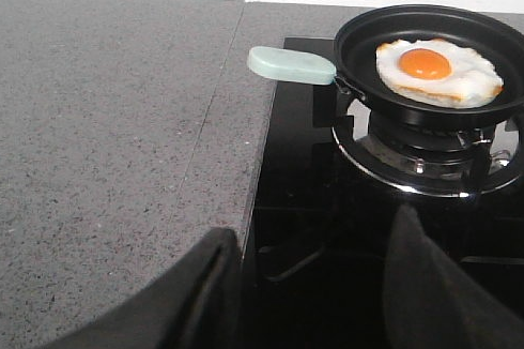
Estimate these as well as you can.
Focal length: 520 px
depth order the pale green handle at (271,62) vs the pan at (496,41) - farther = the pan
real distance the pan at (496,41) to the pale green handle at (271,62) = 219 mm
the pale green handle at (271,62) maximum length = 61 mm
